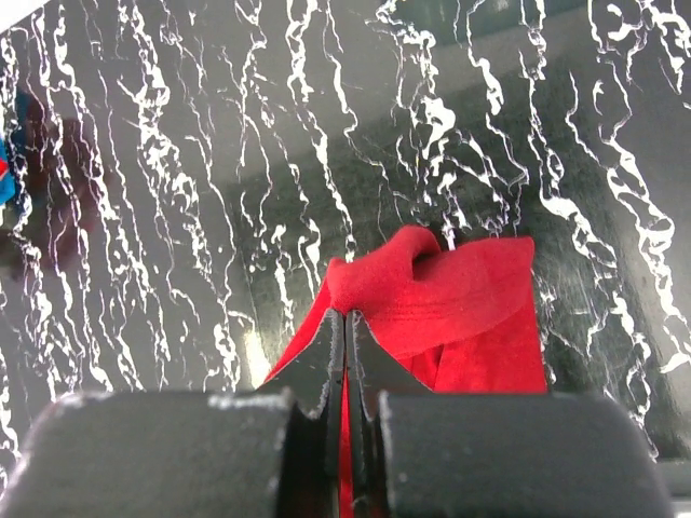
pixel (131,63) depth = 21 in
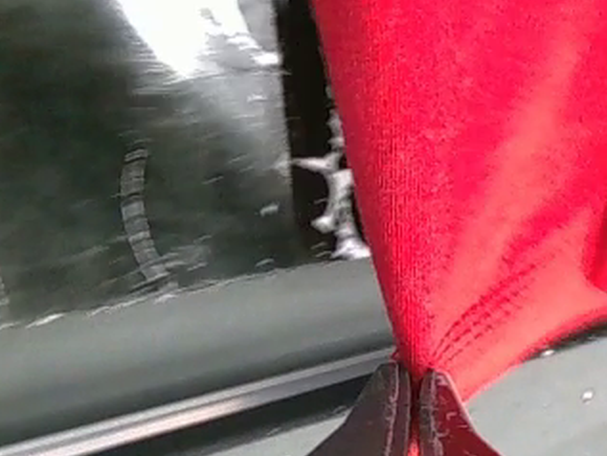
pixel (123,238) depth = 6 in
